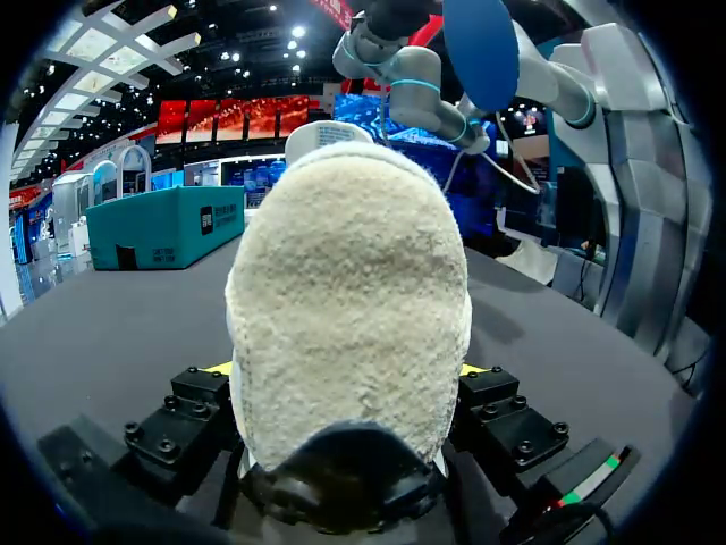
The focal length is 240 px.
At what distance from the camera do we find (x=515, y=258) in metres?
1.777

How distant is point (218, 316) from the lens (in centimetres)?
21.2

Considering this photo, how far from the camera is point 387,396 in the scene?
1.69 inches

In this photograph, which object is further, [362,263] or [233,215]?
[233,215]

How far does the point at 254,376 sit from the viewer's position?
4.4cm

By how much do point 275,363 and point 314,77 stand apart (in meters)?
5.894

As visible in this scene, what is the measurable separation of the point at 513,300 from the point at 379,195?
0.993ft

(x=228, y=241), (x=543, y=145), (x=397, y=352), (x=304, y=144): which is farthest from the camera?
(x=543, y=145)

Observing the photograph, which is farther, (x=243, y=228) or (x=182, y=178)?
(x=182, y=178)

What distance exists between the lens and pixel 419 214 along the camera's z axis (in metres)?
0.049

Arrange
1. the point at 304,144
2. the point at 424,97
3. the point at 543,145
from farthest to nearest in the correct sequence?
the point at 543,145 > the point at 424,97 > the point at 304,144

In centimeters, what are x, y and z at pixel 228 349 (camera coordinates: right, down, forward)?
(-10.1, 6.1, 16.5)

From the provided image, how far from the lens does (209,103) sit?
145.28 inches

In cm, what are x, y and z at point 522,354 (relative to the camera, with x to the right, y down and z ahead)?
(14.3, 7.1, 16.1)

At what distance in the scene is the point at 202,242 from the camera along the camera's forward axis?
0.398m

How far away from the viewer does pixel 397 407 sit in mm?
43

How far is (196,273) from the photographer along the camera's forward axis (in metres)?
0.323

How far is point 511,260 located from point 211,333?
2221mm

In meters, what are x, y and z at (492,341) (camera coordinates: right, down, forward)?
(0.123, 0.062, 0.184)

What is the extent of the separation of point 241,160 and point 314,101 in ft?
6.834

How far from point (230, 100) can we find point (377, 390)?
240.12 inches

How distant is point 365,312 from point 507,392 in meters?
0.062

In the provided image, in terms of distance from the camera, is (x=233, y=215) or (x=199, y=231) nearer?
(x=199, y=231)
